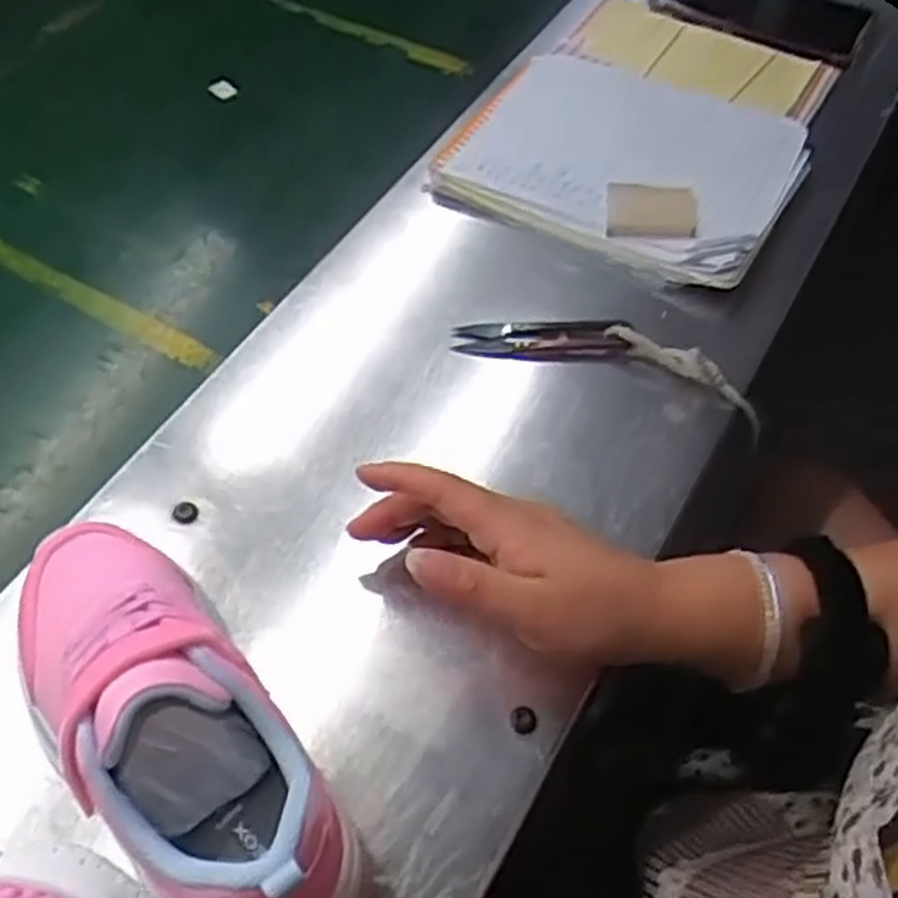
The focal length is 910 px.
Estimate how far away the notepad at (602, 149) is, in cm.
61.4
